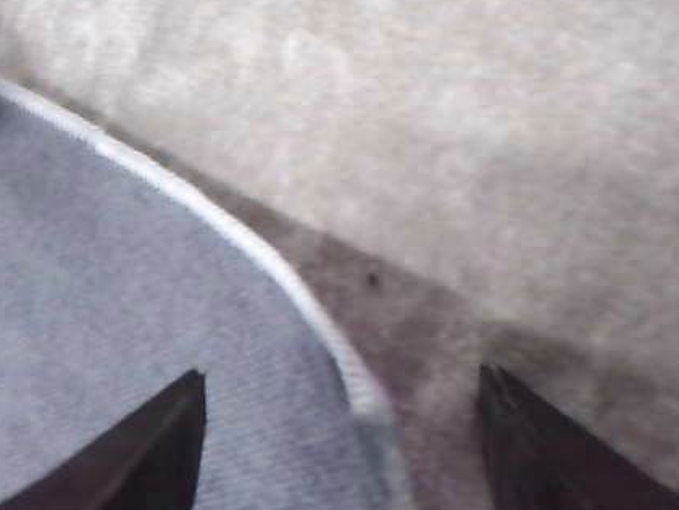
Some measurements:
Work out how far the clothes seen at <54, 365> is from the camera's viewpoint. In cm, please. The clothes seen at <54, 365> lies at roughly 20.1 centimeters from the camera.
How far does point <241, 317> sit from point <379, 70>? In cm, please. The actual distance between point <379, 70> and point <241, 317> is close to 6.2 centimeters.
